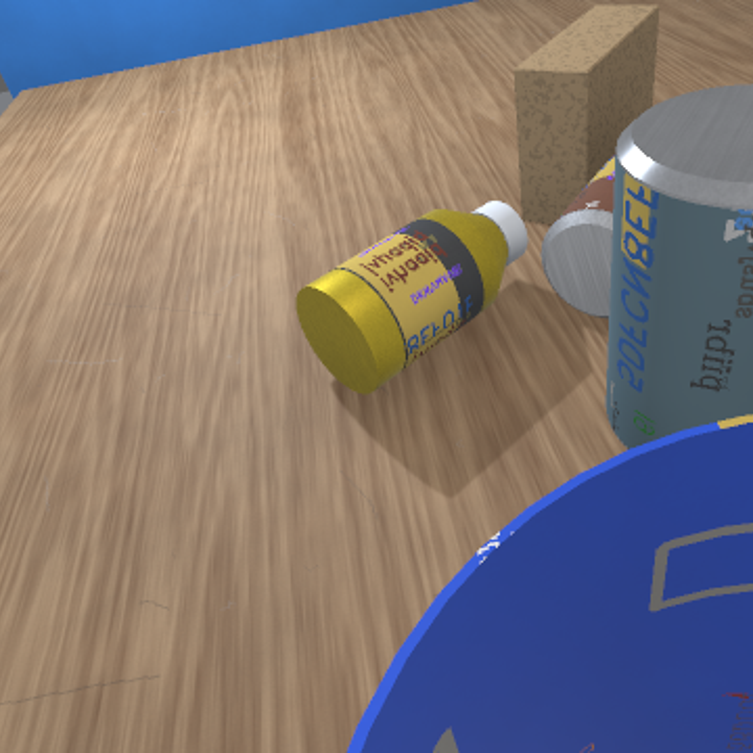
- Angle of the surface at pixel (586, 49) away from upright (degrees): 90
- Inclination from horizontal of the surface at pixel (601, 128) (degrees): 90
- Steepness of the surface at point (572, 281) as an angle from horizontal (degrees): 90
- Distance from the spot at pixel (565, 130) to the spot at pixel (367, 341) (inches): 6.4
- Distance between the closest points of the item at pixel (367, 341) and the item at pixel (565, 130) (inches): 1.9
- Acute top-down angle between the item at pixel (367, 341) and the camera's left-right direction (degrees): 42
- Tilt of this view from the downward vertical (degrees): 51
